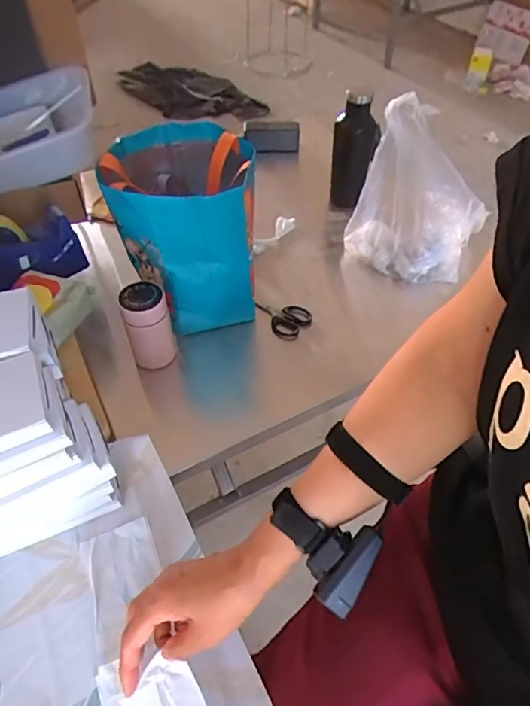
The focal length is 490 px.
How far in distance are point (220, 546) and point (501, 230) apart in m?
0.961

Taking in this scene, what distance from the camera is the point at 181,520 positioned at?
1.802ft

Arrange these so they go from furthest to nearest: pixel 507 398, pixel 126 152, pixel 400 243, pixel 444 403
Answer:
pixel 400 243 > pixel 126 152 > pixel 444 403 > pixel 507 398

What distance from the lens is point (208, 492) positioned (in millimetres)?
1138

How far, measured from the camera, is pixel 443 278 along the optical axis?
0.878 metres

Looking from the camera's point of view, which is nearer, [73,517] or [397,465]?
[397,465]

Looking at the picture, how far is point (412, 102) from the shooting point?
81.9cm

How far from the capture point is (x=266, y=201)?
3.953 feet

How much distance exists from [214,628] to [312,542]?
0.103 meters

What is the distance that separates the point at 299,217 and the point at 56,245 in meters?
0.660

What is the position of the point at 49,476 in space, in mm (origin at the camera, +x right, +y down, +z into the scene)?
(-199, 115, 455)

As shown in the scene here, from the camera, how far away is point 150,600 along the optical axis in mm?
407

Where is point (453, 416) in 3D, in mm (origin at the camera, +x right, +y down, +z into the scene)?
(146, 49, 380)

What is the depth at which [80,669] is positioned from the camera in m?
0.455

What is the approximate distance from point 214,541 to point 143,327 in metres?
0.609

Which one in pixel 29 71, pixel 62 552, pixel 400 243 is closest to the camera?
pixel 62 552

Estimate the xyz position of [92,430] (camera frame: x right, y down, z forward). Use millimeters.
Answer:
(-182, 82, 518)

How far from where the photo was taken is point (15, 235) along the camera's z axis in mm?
730

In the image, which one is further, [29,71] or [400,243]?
[29,71]

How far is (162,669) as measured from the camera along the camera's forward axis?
430mm

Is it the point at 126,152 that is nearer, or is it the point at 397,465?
the point at 397,465

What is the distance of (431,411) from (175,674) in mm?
318

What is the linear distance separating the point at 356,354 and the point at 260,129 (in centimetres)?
69.6
